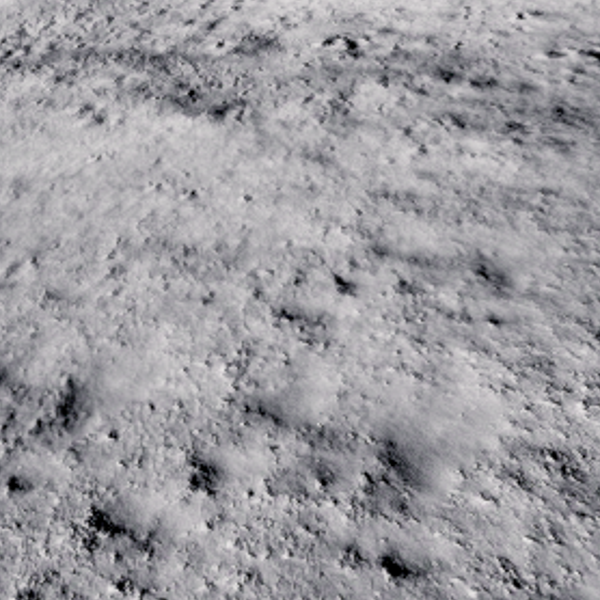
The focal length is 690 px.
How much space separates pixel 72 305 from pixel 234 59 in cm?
1514

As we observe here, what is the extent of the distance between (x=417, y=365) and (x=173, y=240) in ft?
20.0

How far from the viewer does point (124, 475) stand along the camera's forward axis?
6.86 m

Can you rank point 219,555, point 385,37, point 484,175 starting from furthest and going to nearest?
point 385,37
point 484,175
point 219,555

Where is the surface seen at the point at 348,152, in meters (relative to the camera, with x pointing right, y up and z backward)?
(0.98, 2.86, -14.93)

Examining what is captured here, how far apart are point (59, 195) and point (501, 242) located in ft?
31.9

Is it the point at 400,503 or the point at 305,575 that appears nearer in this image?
the point at 305,575

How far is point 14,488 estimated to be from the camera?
6908 millimetres

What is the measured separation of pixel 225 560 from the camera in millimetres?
5574

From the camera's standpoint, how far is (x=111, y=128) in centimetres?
1933

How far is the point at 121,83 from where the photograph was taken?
77.2ft

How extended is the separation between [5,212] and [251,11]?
775 inches

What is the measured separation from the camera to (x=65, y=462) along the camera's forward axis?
7208 mm

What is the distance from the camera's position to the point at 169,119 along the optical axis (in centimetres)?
1911

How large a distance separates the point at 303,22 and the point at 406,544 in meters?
24.9

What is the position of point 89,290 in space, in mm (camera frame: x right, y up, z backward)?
(-3380, 72, -11228)

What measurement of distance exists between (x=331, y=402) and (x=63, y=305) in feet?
17.5

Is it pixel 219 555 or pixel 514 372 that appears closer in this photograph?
pixel 219 555

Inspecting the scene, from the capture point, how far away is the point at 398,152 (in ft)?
47.6

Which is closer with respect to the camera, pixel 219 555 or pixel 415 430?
pixel 219 555

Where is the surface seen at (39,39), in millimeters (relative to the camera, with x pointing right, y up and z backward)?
(-12001, 11524, -34350)

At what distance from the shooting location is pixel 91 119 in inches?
802

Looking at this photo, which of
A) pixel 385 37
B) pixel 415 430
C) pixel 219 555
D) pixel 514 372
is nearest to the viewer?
pixel 219 555
